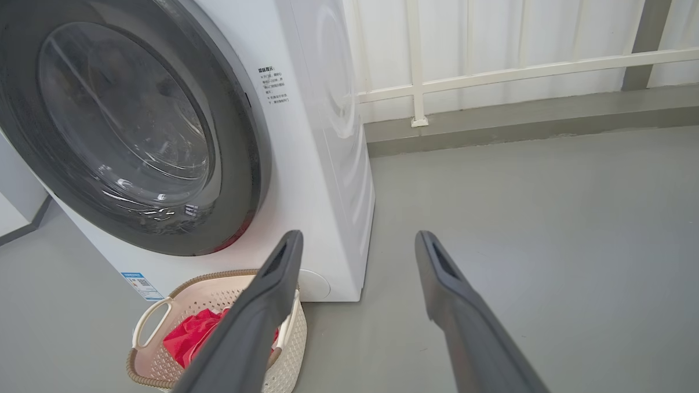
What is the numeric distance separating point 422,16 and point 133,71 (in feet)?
3.735

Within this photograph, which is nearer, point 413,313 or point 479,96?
point 413,313

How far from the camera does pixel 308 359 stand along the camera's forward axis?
0.568 m

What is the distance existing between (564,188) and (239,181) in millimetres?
952

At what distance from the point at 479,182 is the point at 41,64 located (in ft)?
3.664

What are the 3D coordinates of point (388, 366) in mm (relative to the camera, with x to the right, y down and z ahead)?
(73, 325, 525)

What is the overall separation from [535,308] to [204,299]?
72.2 centimetres

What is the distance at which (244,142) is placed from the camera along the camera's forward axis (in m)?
0.404

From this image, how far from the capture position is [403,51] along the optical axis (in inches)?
50.80

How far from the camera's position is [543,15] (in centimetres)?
112.0

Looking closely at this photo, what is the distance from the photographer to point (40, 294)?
3.157 ft

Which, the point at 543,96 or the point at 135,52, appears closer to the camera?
the point at 135,52

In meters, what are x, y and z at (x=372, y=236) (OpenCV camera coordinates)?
(0.067, 0.123, 0.867)

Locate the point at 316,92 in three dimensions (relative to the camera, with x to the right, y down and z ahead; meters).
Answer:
(-0.054, -0.164, 0.462)

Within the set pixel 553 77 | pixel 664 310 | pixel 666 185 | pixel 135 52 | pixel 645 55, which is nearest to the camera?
pixel 135 52

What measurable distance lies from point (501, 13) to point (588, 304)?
112.2cm

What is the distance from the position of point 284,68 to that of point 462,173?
0.873m

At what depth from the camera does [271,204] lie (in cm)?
51.3

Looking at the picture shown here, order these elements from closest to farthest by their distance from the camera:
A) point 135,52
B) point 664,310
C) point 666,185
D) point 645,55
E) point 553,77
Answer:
point 135,52 → point 664,310 → point 666,185 → point 645,55 → point 553,77

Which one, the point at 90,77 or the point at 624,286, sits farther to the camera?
the point at 624,286

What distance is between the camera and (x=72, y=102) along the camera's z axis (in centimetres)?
49.4

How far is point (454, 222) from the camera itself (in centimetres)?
85.7

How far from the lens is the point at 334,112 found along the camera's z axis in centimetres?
55.7
